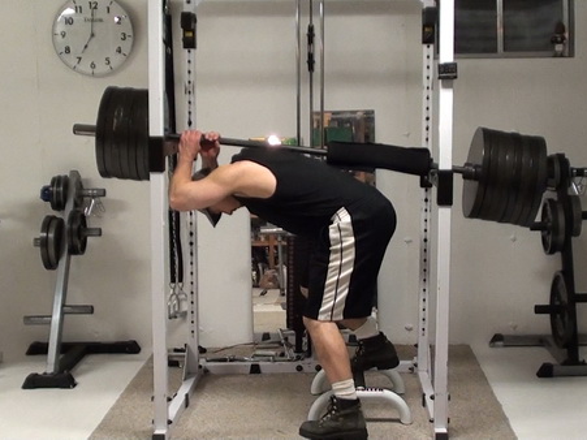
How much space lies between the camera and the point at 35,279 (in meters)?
4.37

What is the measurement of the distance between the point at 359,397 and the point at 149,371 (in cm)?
127

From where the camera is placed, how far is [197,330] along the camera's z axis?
3880mm

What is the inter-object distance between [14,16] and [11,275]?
1.41 metres

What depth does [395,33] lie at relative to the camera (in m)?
4.20

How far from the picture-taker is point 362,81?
4.24 meters

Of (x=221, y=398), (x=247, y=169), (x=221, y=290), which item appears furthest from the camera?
(x=221, y=290)

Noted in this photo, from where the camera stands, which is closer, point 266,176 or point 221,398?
point 266,176

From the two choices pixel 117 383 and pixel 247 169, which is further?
pixel 117 383

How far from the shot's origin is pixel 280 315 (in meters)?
4.25

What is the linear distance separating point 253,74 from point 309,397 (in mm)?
1767

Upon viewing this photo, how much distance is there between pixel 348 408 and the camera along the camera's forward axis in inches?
121

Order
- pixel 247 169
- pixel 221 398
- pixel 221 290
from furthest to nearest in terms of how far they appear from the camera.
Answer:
1. pixel 221 290
2. pixel 221 398
3. pixel 247 169

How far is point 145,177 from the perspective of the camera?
3.18 metres

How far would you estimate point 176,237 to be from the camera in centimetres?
402

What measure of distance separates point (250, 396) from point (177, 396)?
34 centimetres

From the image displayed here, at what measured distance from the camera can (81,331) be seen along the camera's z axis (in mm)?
4406

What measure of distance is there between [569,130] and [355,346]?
1.68m

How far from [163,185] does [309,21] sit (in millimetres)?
1589

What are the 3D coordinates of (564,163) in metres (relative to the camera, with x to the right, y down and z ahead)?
(1.36, -0.28, 3.85)

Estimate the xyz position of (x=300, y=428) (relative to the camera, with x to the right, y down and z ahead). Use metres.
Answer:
(0.03, 0.85, 3.16)

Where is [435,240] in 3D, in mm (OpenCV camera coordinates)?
(764, 109, 4158)

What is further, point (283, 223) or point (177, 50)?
point (177, 50)
